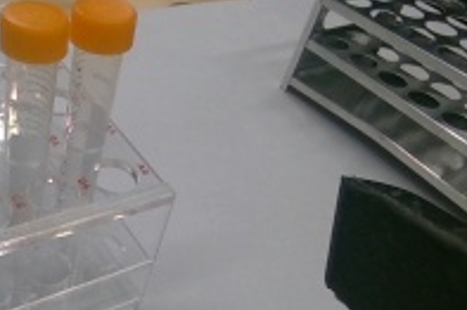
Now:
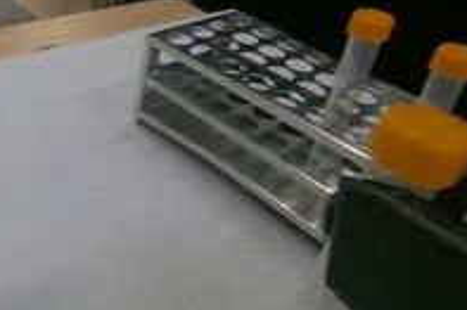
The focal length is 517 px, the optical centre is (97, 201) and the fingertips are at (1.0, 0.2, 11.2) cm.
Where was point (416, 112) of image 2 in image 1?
out of view
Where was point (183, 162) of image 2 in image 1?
[339, 135]
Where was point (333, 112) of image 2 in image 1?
out of view
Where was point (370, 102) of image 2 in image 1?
out of view
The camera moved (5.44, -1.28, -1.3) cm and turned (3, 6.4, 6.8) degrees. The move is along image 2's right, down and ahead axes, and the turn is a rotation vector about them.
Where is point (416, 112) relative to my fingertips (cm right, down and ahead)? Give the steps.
Match in image 1: out of view, so can't triangulate
Depth ≈ 12.1 cm
Right of the camera = (x − centre x) × depth ÷ focal length = (416 − 97) × 12.1 ÷ 517 = 7.5 cm
Down from the camera = (y − centre y) × depth ÷ focal length = (112 − 201) × 12.1 ÷ 517 = -2.1 cm
Offset = (right, down, depth) − fingertips = (7.5, -2.1, 12.1) − (1.0, 0.2, 11.2) = (6.5, -2.3, 0.9) cm
Would closing now pinch that exact spot? no
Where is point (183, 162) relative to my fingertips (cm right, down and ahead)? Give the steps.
Match in image 1: (339, 135)
Lens distortion: small
With the camera's turn undone = (339, 135) rotated by (-3, -6.4, -6.8) degrees = (263, 141)
Parallax in x = 263 − 183 = 80 px
Pixels from centre = 263 − 97 = 166 px
Depth = (focal length × move right − pixels from centre × move ahead) ÷ parallax = (517 × 5.44 − 166 × (-1.3)) ÷ 80 = (2812.48 − (-215.8)) ÷ 80 = 3028.28 ÷ 80 = 37.9 cm
Right of the camera = (x − centre x) × depth ÷ focal length = (183 − 97) × 37.9 ÷ 517 = 6.3 cm
Down from the camera = (y − centre y) × depth ÷ focal length = (162 − 201) × 37.9 ÷ 517 = -2.9 cm
Offset = (right, down, depth) − fingertips = (6.3, -2.9, 37.9) − (1.0, 0.2, 11.2) = (5.3, -3.1, 26.7) cm
Would closing now pinch that exact spot? no
